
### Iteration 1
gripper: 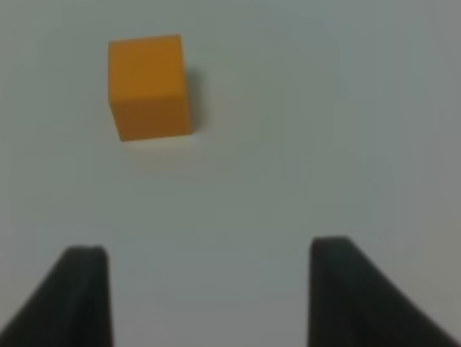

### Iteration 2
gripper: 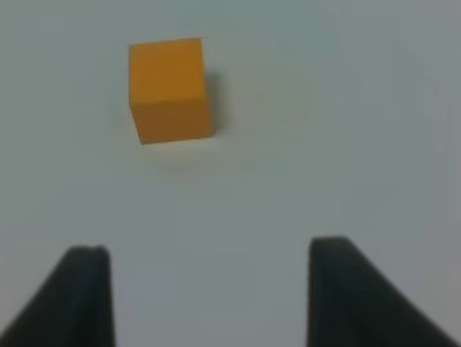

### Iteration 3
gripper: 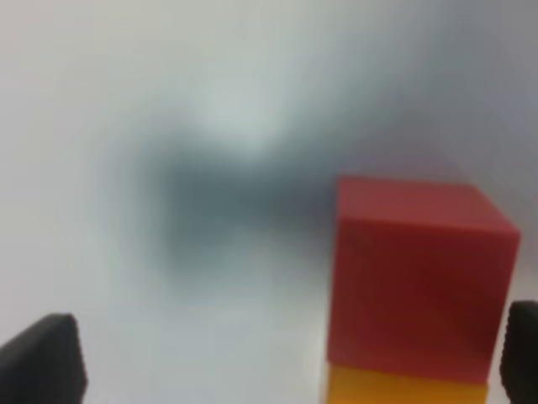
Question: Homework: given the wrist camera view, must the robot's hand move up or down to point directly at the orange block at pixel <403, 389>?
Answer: Down

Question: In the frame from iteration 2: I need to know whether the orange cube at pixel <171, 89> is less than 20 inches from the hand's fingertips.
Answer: Yes

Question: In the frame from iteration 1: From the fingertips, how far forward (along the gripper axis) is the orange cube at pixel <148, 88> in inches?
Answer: 10.2 inches

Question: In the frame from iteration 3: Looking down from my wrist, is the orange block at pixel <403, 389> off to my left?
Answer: No

